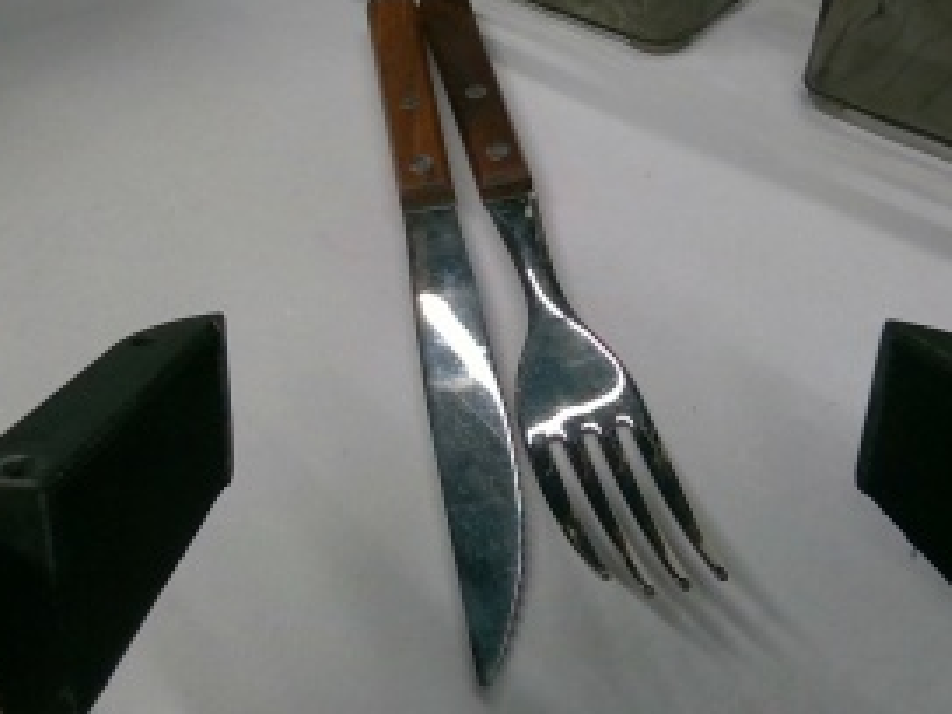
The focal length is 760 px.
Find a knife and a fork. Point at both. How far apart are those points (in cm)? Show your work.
Knife: pixel (477, 470), depth ≈ 13.8 cm
Fork: pixel (579, 404), depth ≈ 14.6 cm
Gap in the image plane ≈ 2.2 cm
Depth gap = 14.6 - 13.8 = 0.8 cm
Distance = √(gap in the image plane² + depth gap²) = √(2.2² + 0.8²) = 2.3 cm
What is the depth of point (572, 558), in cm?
12.7
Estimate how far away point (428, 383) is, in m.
0.153
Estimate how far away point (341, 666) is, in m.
0.120
